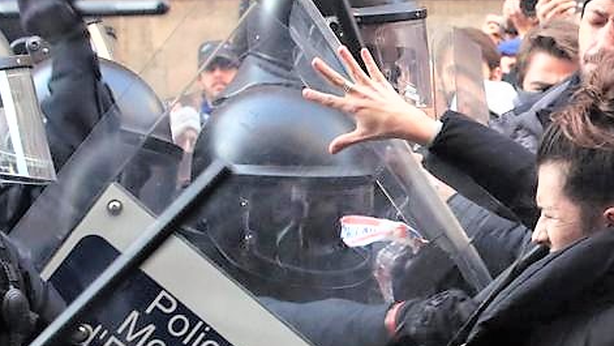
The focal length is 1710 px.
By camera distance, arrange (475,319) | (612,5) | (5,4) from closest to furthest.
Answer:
(475,319)
(612,5)
(5,4)

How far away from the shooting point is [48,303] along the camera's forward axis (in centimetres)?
318

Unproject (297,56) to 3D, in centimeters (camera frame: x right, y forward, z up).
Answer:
(-2, 337, 23)

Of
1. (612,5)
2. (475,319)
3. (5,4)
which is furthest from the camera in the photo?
(5,4)

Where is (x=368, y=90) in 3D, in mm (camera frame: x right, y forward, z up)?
(114, 3188, 153)

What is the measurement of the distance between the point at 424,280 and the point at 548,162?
0.35m

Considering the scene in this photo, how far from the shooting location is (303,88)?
3.37 metres

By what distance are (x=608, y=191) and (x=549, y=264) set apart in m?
0.18

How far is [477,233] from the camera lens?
137 inches

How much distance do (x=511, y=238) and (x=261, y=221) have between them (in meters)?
0.59

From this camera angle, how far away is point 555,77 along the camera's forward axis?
16.0ft

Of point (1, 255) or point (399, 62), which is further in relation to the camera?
point (399, 62)

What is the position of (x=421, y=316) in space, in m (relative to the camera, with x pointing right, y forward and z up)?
(0.21, 3.05, -0.26)

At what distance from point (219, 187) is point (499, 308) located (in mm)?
573

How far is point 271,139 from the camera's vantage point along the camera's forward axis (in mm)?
3353

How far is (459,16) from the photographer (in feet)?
36.0

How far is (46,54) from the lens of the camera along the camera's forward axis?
476cm

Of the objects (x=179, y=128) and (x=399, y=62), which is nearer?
(x=179, y=128)

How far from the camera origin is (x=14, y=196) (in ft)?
13.6

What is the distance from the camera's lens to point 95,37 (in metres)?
5.55

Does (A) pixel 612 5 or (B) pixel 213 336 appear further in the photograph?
(A) pixel 612 5

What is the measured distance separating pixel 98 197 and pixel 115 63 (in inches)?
81.7

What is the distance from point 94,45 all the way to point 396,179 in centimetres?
222
